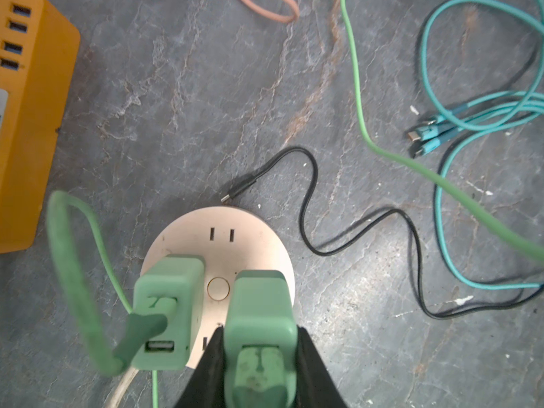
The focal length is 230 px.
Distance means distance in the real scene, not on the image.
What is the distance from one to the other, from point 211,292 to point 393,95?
19.7 centimetres

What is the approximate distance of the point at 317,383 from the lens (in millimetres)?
60

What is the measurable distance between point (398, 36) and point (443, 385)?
0.879ft

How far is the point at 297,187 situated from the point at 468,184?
142 mm

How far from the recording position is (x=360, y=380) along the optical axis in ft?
0.607

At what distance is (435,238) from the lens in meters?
0.192

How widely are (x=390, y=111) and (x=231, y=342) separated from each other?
0.193 meters

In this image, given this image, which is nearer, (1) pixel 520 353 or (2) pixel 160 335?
(2) pixel 160 335

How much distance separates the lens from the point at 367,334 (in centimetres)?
18.6

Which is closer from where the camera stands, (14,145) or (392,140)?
(14,145)

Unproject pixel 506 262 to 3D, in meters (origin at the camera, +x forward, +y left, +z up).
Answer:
(0.198, -0.194, -0.046)

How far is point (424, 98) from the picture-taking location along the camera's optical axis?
0.629 feet

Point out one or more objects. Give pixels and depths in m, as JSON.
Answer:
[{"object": "desk", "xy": [201, 106], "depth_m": 0.173}, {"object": "green plug adapter", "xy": [260, 307], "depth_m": 0.080}, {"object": "round pink socket hub", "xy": [219, 225], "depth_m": 0.146}]

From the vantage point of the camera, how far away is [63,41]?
0.151m

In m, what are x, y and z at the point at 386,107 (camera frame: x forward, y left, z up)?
(0.188, -0.091, 0.072)

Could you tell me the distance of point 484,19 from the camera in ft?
0.645

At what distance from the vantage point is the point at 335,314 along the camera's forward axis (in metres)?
0.183

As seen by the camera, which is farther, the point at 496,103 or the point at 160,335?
the point at 496,103
